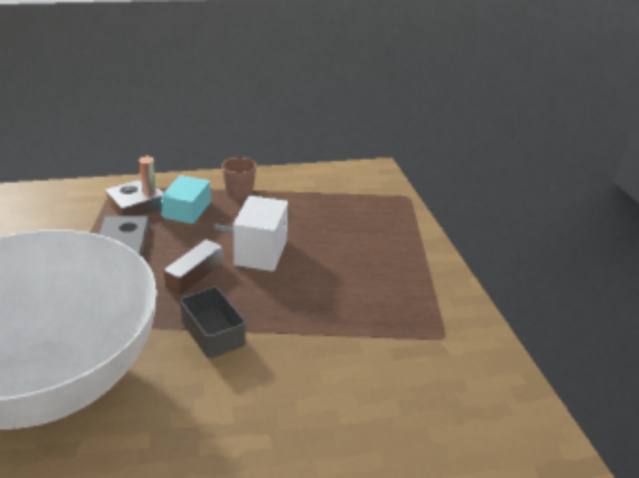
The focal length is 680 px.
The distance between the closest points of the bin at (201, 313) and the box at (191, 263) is 4.1cm.
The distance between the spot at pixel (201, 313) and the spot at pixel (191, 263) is 7.2cm.
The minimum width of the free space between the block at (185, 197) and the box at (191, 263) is 8.5cm.
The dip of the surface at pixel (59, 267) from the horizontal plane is 61 deg.
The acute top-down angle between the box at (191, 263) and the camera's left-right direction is 59 deg.
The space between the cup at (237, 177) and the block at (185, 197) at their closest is 2.7cm.
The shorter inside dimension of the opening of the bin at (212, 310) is 4.6cm.
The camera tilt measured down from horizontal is 34 deg.
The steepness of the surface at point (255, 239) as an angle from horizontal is 90 deg.
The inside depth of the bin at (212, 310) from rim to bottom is 3.1cm.
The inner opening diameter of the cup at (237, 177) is 4.9cm.
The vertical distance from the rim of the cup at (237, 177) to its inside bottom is 4.3cm.
